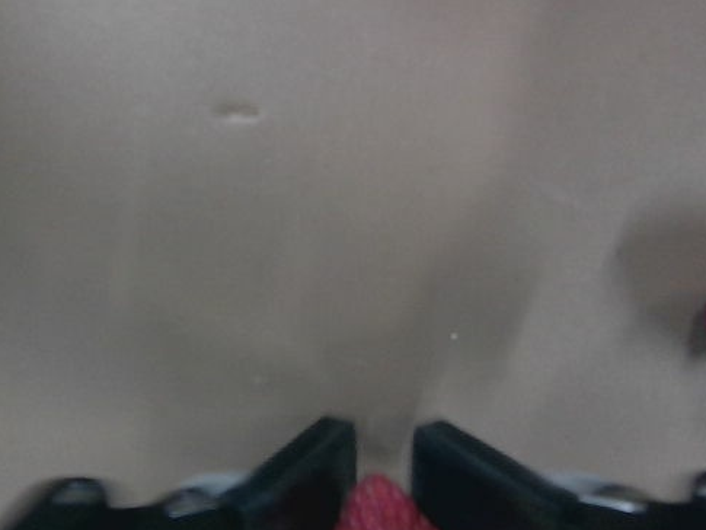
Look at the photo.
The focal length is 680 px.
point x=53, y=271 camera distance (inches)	5.1
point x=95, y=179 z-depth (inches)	4.8
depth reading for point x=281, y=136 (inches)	4.7
